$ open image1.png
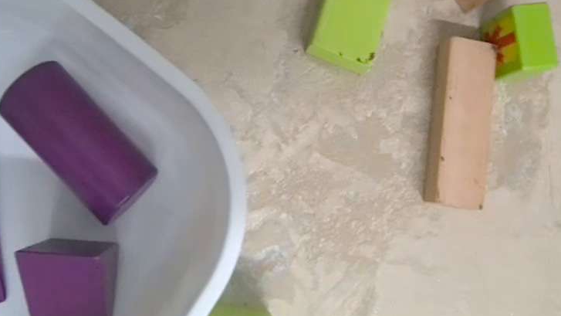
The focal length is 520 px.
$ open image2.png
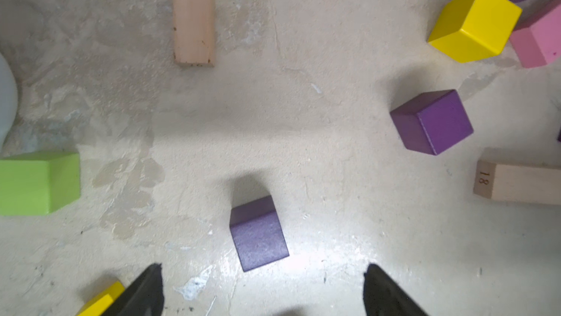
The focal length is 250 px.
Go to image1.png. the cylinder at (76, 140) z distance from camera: 194 millimeters.
